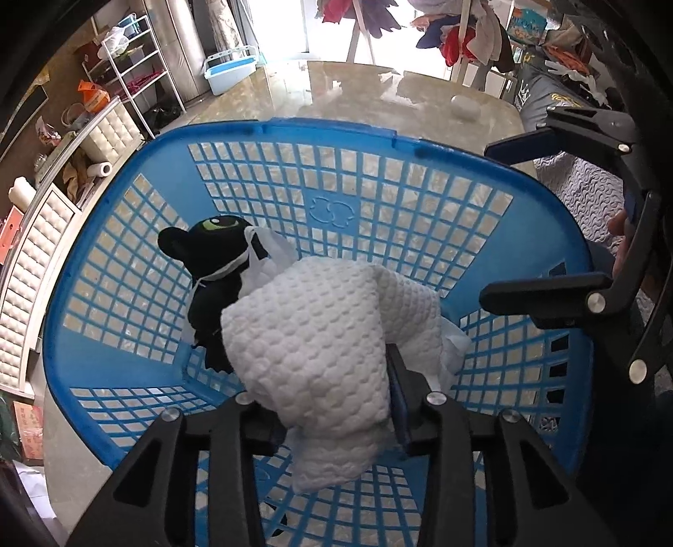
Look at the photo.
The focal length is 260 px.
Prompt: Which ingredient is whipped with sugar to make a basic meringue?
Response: Egg whites are whipped with sugar to make a basic meringue.

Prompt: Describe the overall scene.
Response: A black gripper holds a white textured cloth over a blue plastic basket, which also has a black plush toy in it. The basket rests on a shiny, stone-patterned surface in a cluttered room. Hanging clothes, a white shelf rack and cream tufted furniture are visible in the background.

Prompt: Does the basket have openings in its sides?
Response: Yes, its sides have a grid of openings.

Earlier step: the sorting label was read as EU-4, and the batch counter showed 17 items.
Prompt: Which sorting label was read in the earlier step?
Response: The sorting label was read as EU-4.

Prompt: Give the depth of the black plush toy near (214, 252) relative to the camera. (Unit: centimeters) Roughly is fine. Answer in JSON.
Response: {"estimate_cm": 15}

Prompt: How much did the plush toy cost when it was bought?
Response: I can't tell the plush toy's price from the photo.

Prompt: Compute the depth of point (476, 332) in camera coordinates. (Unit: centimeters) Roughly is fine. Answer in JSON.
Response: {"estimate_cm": 16}

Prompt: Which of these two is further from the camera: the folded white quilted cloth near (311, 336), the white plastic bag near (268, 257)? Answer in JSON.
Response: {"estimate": "white plastic bag"}

